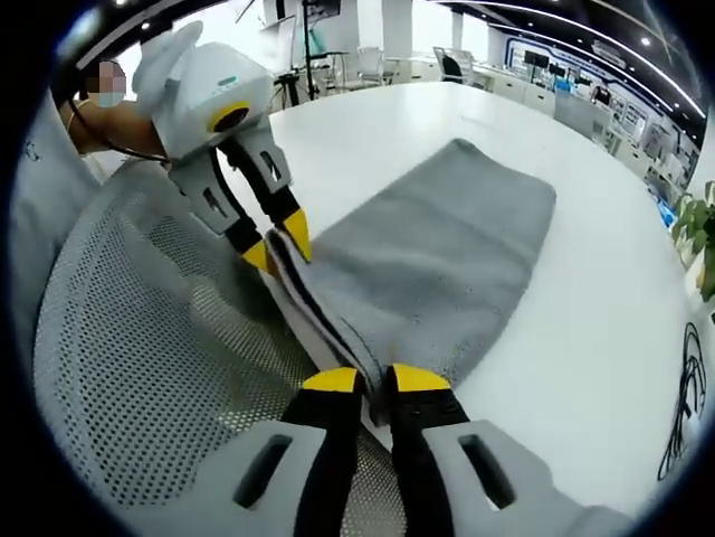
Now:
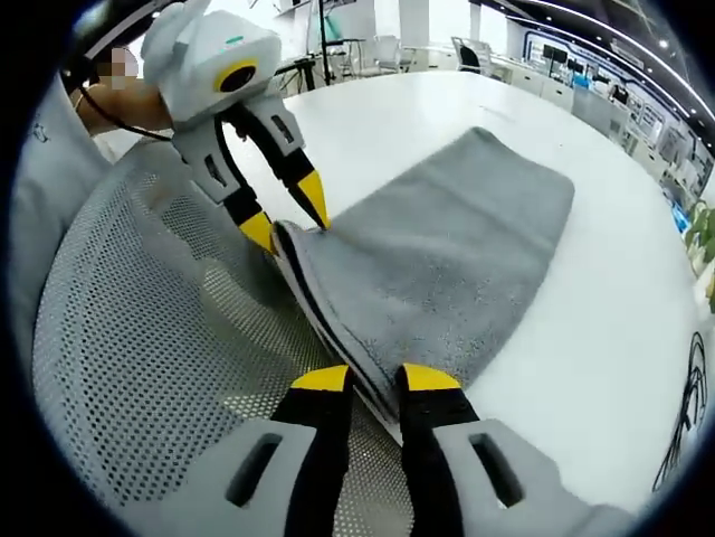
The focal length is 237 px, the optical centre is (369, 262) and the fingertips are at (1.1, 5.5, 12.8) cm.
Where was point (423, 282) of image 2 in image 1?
[407, 293]
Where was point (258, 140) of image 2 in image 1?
[247, 174]
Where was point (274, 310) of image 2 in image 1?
[263, 326]
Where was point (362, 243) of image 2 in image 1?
[346, 260]
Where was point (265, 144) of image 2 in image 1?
[254, 180]
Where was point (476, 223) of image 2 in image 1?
[458, 234]
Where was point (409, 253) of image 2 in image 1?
[392, 267]
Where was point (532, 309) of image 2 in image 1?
[516, 313]
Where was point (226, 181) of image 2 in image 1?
[226, 213]
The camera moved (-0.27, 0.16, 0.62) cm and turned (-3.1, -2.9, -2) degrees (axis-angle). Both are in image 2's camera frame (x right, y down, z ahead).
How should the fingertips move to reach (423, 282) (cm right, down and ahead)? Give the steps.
Match in image 1: (407, 293)
Lens distortion: small
Corrected for the turn = (407, 293) rotated by (3.1, 2.9, 2) degrees = (418, 282)
Parallax in x = 418 − 423 = -5 px, too small to triangulate
Depth ≈ 17.0 cm
Right of the camera = (x − centre x) × depth ÷ focal length = (423 − 369) × 17.0 ÷ 237 = 3.9 cm
Down from the camera = (y − centre y) × depth ÷ focal length = (282 − 262) × 17.0 ÷ 237 = 1.4 cm
Offset = (right, down, depth) − fingertips = (3.9, 1.4, 17.0) − (1.1, 5.5, 12.8) = (2.8, -4.1, 4.2) cm
Would closing now pinch that exact spot? no
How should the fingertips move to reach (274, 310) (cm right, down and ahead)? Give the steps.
Match in image 1: (263, 326)
Lens distortion: small
Corrected for the turn = (263, 326) rotated by (3.1, 2.9, 2) degrees = (276, 308)
Parallax in x = 276 − 274 = 2 px, too small to triangulate
Depth ≈ 17.3 cm
Right of the camera ≈ -7.5 cm
Down from the camera ≈ 3.8 cm
Offset = (right, down, depth) − fingertips = (-7.5, 3.8, 17.3) − (1.1, 5.5, 12.8) = (-8.6, -1.7, 4.5) cm
Would closing now pinch that exact spot? no
